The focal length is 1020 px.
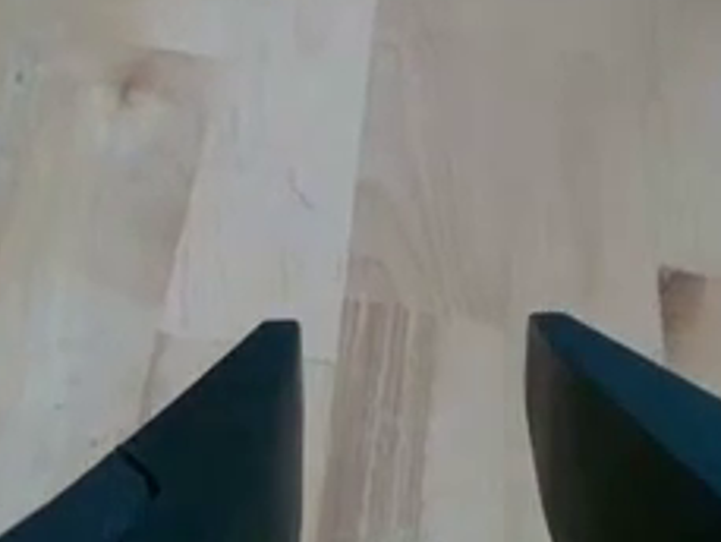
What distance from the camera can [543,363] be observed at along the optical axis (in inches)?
3.99

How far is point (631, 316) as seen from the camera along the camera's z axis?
30.2cm

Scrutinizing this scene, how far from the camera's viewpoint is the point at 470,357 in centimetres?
28.2

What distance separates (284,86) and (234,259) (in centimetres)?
6.7

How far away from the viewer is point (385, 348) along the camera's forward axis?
0.277m

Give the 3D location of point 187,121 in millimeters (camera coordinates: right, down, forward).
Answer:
(-52, -45, 302)

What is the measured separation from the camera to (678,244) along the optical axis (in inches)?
12.57

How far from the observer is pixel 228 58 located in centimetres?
31.8

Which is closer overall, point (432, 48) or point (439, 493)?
point (439, 493)

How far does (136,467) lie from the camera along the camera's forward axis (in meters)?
0.073

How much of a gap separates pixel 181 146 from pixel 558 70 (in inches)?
5.33

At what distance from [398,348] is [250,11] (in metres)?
0.128

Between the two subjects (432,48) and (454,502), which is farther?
(432,48)

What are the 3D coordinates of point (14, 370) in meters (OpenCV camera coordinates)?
(-0.086, 0.024, 0.250)

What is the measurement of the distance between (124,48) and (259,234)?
78 millimetres

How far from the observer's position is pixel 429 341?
282 mm

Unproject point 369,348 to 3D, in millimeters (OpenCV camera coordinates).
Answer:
(2, 20, 276)

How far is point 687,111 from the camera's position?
0.352 m

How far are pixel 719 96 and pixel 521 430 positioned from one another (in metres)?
0.158

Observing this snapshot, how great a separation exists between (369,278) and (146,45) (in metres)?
0.104
